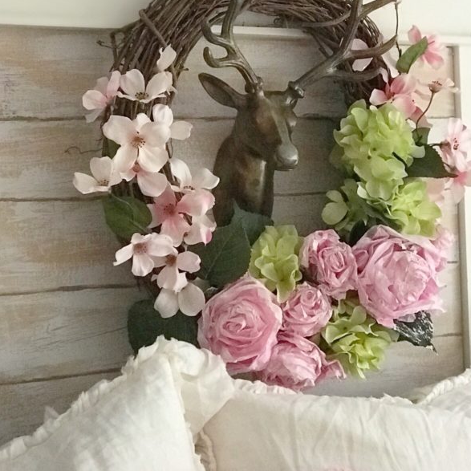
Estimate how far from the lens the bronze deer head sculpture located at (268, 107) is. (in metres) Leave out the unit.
1.432

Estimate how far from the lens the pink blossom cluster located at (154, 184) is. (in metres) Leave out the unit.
1.374

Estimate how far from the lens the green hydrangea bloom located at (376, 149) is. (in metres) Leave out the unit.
1.478

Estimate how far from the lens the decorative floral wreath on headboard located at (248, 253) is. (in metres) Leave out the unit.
1.409

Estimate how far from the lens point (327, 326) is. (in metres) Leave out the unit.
1.448

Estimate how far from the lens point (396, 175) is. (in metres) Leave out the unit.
1.469

